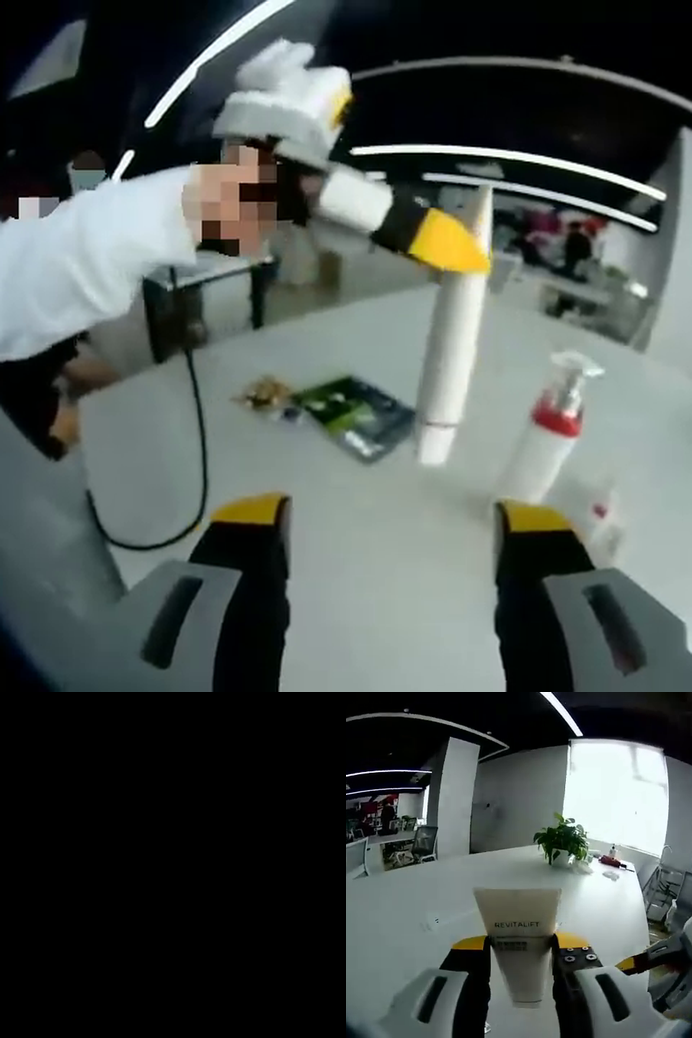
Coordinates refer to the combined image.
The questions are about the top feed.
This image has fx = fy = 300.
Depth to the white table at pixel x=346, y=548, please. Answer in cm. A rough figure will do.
roughly 21 centimeters

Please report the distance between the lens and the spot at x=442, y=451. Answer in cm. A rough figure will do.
roughly 19 centimeters

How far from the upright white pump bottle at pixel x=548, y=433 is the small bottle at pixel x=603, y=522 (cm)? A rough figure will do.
roughly 14 centimeters

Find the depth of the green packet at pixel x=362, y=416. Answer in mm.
roughly 366 millimeters

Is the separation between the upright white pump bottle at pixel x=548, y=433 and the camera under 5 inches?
no

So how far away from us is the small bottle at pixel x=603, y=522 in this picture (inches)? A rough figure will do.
roughly 7 inches

